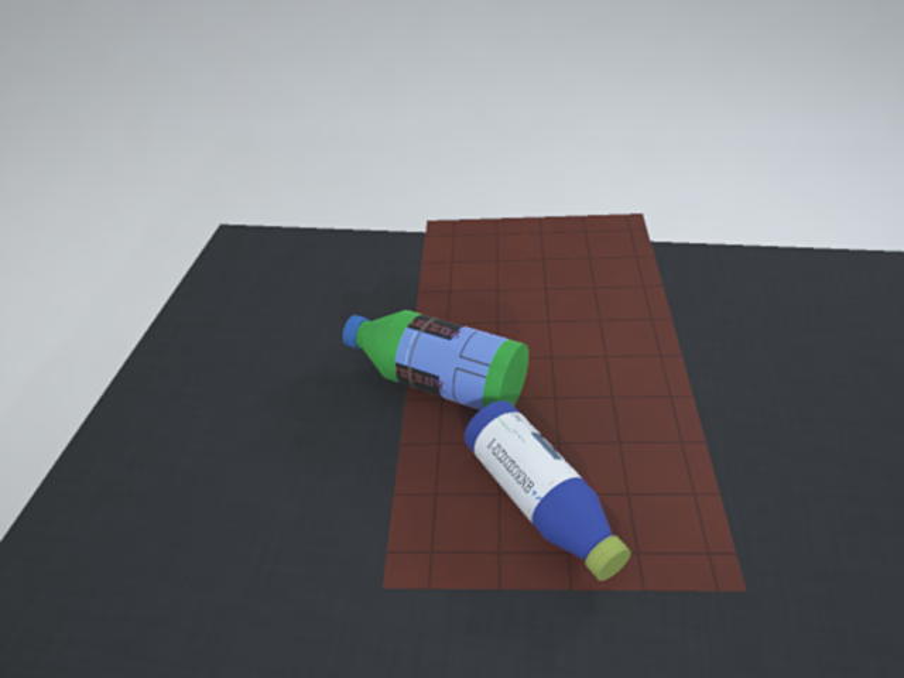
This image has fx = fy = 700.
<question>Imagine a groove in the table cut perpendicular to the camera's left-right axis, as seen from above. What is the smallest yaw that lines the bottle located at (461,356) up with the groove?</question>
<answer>about 60°</answer>
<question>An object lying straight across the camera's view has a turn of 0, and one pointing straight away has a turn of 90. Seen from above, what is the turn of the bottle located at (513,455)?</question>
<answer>about 58°</answer>
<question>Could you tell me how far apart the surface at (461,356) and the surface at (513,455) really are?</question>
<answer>about 103 mm</answer>
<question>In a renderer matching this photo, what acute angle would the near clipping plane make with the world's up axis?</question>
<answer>about 44°</answer>
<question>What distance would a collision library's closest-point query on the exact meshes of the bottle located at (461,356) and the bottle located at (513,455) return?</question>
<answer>about 5 mm</answer>
